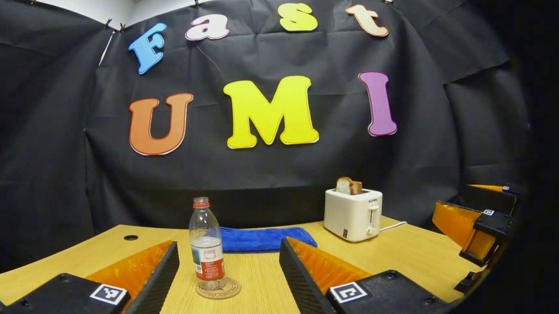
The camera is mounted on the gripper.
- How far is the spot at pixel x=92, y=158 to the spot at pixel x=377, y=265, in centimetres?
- 110.3 centimetres
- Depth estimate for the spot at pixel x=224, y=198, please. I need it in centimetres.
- 67.5 centimetres
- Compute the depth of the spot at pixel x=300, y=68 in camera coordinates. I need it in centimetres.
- 76.1 centimetres
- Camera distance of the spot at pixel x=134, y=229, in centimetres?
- 58.9 centimetres
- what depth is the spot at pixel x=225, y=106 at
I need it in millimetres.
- 726 millimetres
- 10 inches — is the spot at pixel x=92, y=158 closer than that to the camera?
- no
